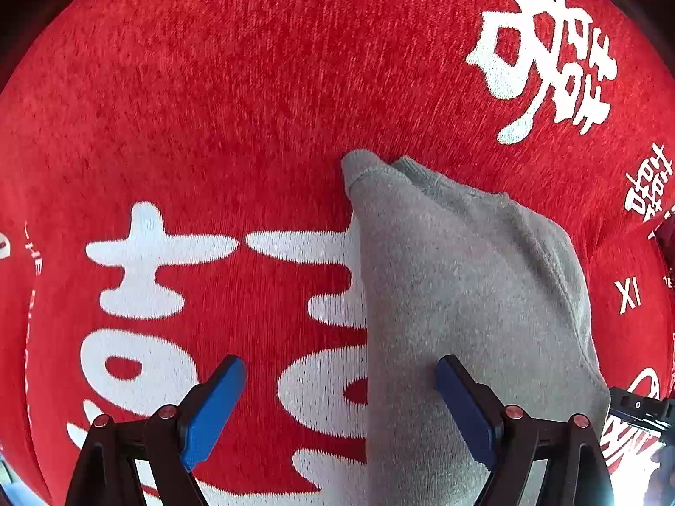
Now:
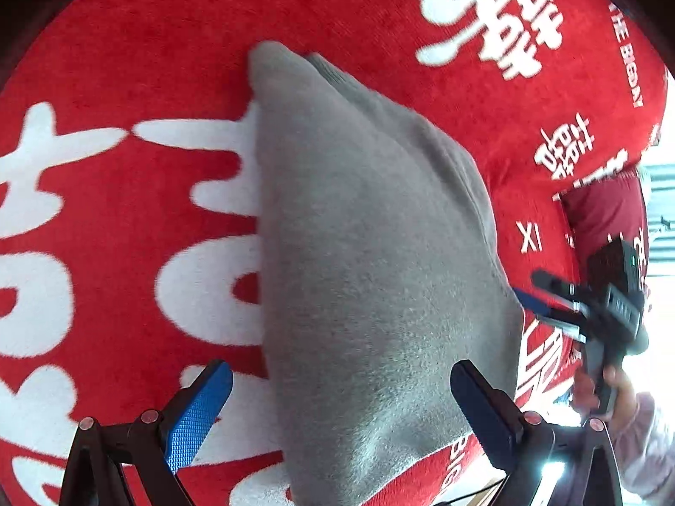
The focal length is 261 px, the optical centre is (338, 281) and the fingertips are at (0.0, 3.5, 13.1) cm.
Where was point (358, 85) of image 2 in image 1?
[447, 182]
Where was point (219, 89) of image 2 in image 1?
[318, 201]
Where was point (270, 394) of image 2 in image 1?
[367, 477]
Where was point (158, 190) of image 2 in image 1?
[276, 302]
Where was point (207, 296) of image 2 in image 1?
[322, 396]
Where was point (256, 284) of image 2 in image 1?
[366, 388]
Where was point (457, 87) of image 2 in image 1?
[541, 158]
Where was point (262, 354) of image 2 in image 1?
[365, 444]
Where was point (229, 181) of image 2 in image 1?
[341, 294]
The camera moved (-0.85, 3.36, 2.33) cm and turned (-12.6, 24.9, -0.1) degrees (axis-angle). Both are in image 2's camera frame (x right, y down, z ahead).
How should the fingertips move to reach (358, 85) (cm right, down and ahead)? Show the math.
In image 1: (447, 182)
Lens distortion: too large to triangulate
Estimated depth ≈ 16.2 cm
Right of the camera ≈ 1.6 cm
Down from the camera ≈ -15.4 cm
From the fingertips = (right, down, depth) − fingertips = (1.6, -15.4, 16.2) − (0.0, 3.5, 13.1) = (1.6, -18.9, 3.1) cm
Would the fingertips close on that exact spot? no
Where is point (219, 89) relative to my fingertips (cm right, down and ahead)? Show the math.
In image 1: (318, 201)
Lens distortion: too large to triangulate
Estimated depth ≈ 13.7 cm
Right of the camera ≈ -8.7 cm
Down from the camera ≈ -14.0 cm
From the fingertips = (right, down, depth) − fingertips = (-8.7, -14.0, 13.7) − (0.0, 3.5, 13.1) = (-8.7, -17.5, 0.6) cm
Would the fingertips close on that exact spot? no
